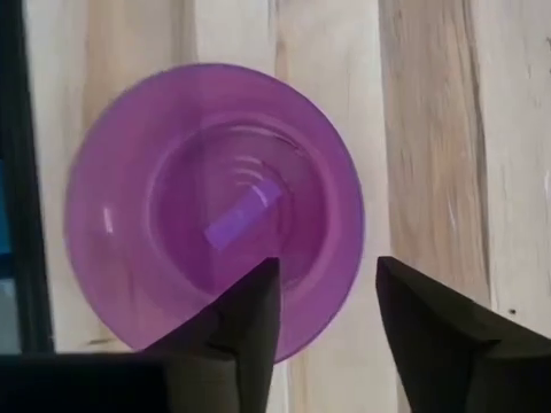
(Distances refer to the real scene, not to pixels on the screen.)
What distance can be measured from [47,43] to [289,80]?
0.14 metres

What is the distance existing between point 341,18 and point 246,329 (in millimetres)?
162

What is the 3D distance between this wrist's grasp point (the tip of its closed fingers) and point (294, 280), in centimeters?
8.3

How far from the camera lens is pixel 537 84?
161 millimetres

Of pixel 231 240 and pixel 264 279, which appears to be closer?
pixel 264 279

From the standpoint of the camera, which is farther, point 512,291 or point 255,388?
point 512,291

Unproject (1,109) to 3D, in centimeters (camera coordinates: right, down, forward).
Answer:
(-15.2, -5.4, 21.7)

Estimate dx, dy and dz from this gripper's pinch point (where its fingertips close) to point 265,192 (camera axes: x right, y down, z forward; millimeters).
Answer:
(-22, -27, 81)

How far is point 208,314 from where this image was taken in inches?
2.82

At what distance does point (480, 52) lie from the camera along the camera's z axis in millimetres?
166

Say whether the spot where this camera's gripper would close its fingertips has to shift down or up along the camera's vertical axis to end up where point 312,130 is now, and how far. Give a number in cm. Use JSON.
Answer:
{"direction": "up", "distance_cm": 5.7}

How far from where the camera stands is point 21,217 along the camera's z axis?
0.22m

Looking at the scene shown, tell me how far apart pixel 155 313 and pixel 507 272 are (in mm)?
177

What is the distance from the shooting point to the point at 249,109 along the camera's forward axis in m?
0.19

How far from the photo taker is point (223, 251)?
0.20m

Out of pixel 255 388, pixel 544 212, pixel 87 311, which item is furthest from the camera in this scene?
pixel 87 311

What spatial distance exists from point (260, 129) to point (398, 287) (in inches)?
4.86

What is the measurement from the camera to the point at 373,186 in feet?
0.58

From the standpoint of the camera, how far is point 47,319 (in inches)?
8.65

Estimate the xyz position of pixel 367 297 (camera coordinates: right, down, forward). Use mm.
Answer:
(46, 45, 182)

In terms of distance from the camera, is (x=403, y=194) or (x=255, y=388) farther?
(x=403, y=194)

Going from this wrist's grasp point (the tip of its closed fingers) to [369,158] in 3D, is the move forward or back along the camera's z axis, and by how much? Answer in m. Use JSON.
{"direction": "forward", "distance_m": 0.070}

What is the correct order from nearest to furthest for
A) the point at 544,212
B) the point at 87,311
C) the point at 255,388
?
the point at 255,388 < the point at 544,212 < the point at 87,311

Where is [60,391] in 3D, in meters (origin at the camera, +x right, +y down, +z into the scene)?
(-0.021, 0.018, 0.037)

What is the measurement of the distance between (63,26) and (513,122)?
23.4 cm

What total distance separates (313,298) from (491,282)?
0.277ft

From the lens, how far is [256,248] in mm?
192
